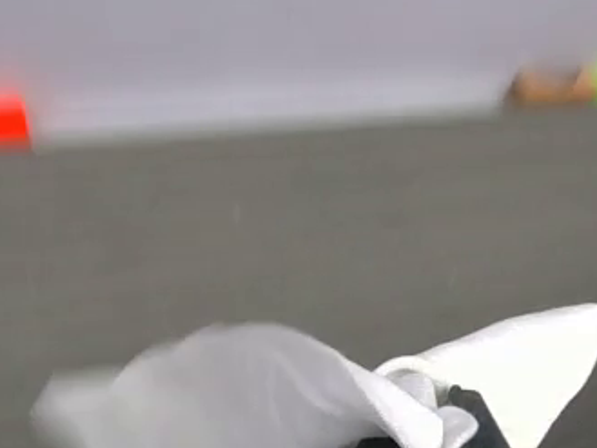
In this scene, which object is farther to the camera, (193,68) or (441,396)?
(193,68)

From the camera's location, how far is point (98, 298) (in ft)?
1.64

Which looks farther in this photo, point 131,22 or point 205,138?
point 205,138

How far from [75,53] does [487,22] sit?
290mm

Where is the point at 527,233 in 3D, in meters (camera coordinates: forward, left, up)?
(0.578, -0.174, -0.006)

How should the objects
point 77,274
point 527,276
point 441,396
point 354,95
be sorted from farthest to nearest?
point 354,95 → point 527,276 → point 77,274 → point 441,396

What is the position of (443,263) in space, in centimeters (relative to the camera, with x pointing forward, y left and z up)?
(55.1, -10.4, -2.8)

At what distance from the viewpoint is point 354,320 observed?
20.30 inches

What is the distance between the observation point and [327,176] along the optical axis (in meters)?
0.58

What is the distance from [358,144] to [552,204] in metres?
0.16

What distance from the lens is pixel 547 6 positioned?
1.962ft

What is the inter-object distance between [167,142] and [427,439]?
19.13 inches

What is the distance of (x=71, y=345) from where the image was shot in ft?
1.58

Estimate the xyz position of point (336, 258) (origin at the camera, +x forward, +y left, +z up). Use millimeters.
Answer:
(541, -28, -24)

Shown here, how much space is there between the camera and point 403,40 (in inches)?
23.27

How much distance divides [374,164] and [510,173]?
11.1 centimetres

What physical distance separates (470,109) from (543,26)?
0.09 meters

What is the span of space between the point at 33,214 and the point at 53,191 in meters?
0.02

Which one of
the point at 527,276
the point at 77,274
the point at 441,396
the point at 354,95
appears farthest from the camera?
the point at 354,95

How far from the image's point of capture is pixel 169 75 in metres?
0.57

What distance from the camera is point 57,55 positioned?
530 mm

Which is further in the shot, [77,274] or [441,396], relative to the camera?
[77,274]

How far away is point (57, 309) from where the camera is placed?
49.2 cm
